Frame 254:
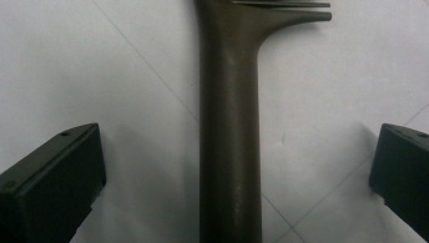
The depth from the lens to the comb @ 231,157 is 8.2 centimetres.
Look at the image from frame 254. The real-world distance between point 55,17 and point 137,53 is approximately 3.4 centimetres.
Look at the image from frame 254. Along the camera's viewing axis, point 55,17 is 10.0 centimetres out.
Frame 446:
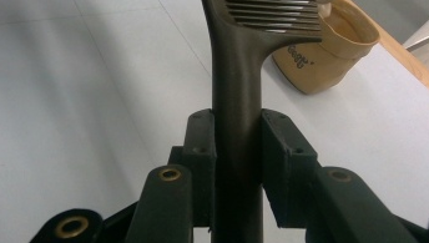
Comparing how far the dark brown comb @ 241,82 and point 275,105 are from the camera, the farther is point 275,105.
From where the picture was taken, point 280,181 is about 7.4 centimetres away.
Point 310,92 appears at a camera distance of 29.8 centimetres.
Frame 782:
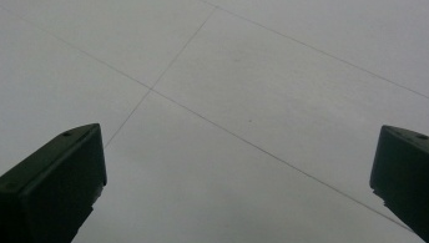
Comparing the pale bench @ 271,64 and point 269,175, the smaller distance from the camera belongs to point 269,175.
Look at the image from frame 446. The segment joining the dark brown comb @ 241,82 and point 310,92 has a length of 23.3 centimetres.
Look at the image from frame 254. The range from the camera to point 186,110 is 9.8 centimetres.
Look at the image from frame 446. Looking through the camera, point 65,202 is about 17.9 centimetres away.
